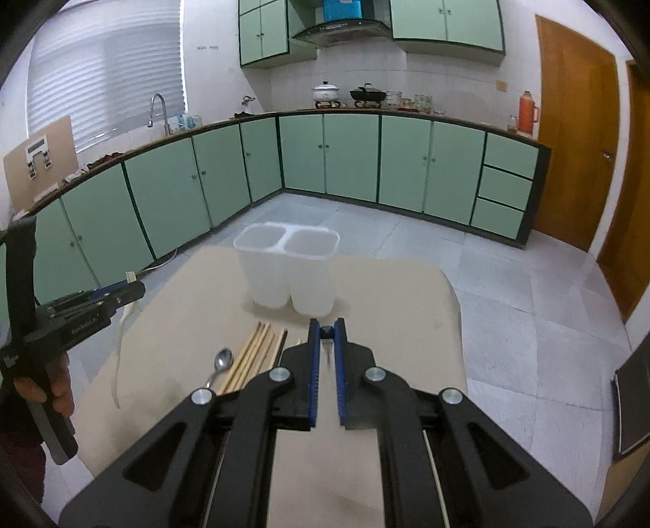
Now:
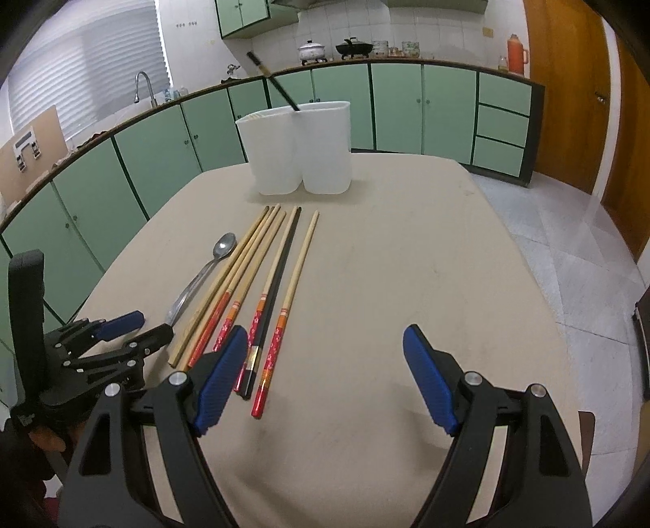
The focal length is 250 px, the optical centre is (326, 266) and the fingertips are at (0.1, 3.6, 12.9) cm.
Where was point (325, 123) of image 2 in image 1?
[312, 265]
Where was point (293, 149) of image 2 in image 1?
[283, 276]
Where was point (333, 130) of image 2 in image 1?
[319, 270]
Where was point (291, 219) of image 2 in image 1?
[278, 344]
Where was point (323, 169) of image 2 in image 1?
[308, 299]
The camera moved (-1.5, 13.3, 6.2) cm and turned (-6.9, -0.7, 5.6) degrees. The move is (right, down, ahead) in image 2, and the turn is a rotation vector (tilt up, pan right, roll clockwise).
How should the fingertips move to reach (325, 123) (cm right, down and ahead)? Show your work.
Match in image 1: (312, 265)
Lens distortion: too large to triangulate
Depth ≈ 26.0 cm
Right of the camera ≈ -0.1 cm
Down from the camera ≈ -16.8 cm
From the fingertips = (right, down, depth) - fingertips = (-0.1, -16.8, 26.0) - (0.1, 3.6, 12.9) = (-0.2, -20.4, 13.1) cm
Is that point where the fingertips would close? no
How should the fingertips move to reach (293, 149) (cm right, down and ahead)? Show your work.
Match in image 1: (283, 276)
Lens distortion: too large to triangulate
Depth ≈ 30.6 cm
Right of the camera ≈ -4.3 cm
Down from the camera ≈ -15.6 cm
From the fingertips = (right, down, depth) - fingertips = (-4.3, -15.6, 30.6) - (0.1, 3.6, 12.9) = (-4.4, -19.2, 17.7) cm
Is that point where the fingertips would close? no
